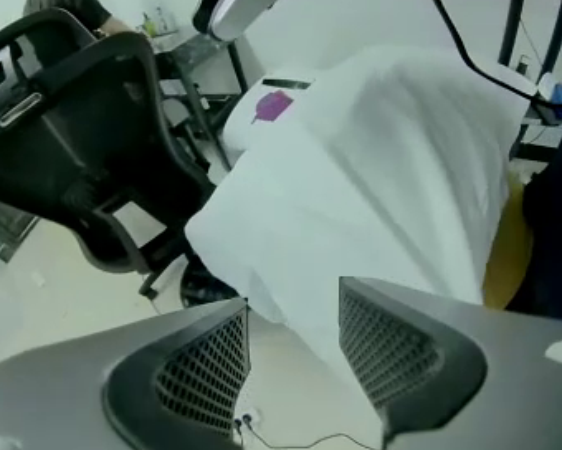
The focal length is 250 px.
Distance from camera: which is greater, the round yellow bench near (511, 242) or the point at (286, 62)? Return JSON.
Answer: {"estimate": "point at (286, 62)"}
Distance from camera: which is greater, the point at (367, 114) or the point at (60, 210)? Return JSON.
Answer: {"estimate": "point at (60, 210)"}
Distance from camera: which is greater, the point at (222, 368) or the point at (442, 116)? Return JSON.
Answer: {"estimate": "point at (442, 116)"}
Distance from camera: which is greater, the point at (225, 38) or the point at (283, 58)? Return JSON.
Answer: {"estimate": "point at (283, 58)"}
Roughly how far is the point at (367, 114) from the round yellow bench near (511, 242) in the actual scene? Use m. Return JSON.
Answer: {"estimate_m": 0.328}
